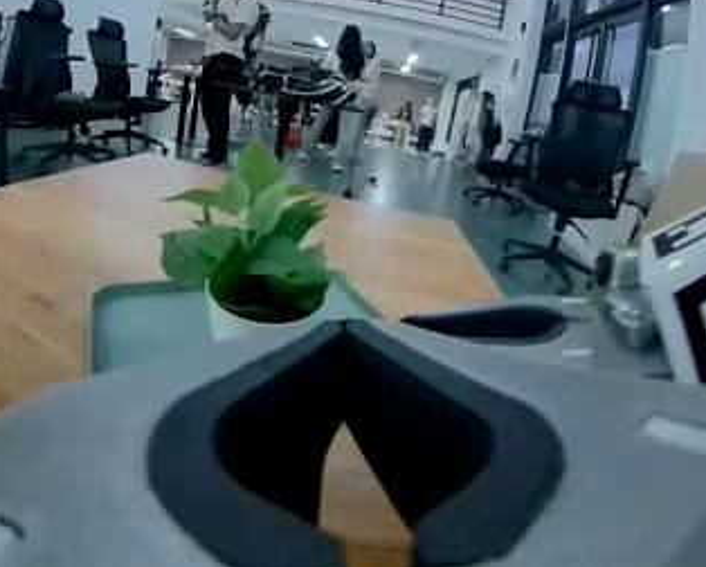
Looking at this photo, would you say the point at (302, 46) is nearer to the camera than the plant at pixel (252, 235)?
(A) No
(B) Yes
A
